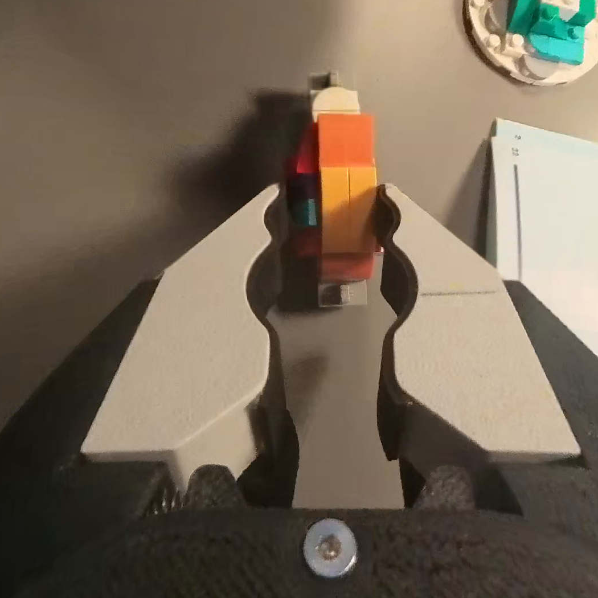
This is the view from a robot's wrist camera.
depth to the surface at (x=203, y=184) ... 159 mm.
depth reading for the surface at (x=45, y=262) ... 155 mm.
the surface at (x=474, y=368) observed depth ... 76 mm.
